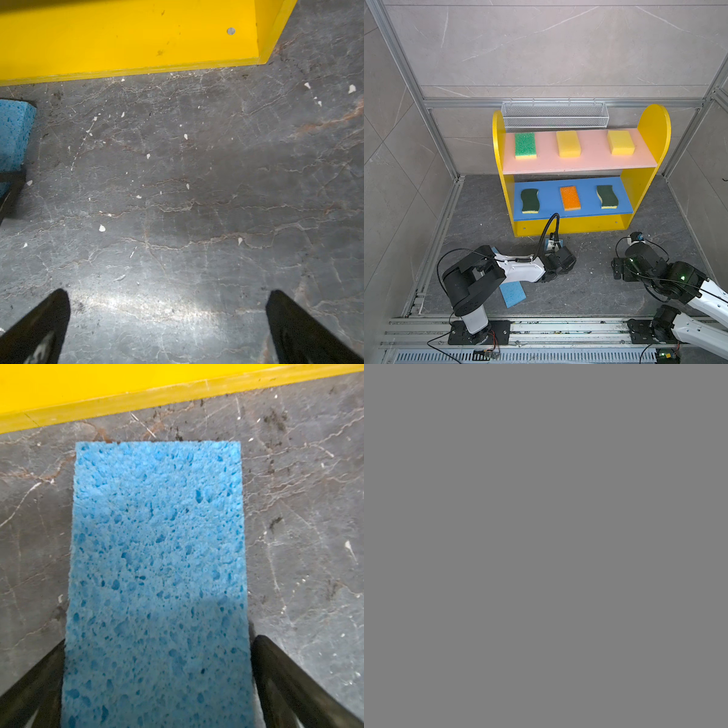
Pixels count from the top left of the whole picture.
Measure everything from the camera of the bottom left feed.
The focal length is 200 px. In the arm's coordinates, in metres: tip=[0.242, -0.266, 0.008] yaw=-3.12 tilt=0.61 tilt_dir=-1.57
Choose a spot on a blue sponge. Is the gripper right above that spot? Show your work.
Blue sponge: pixel (157, 553)
Where the gripper would land: (164, 653)
Offset right in the picture: about -0.003 m
Offset up in the picture: about 0.043 m
Picture right, in the arm's axes = (cos(yaw), sin(yaw)) = (cos(-3.12), sin(-3.12)) = (-1.000, -0.022)
Picture up, in the arm's axes = (-sin(yaw), cos(yaw)) = (0.022, -1.000)
Move = offset right * picture right + offset up * picture up = -0.003 * (-1.000, -0.022) + 0.043 * (0.022, -1.000) = (0.004, -0.043) m
Goal = tip + move = (0.242, -0.266) + (0.004, -0.043) = (0.246, -0.309) m
Length of the move = sqrt(0.004^2 + (-0.043)^2) = 0.043 m
Lined up (within 0.02 m)? 0.043 >= 0.02, so no
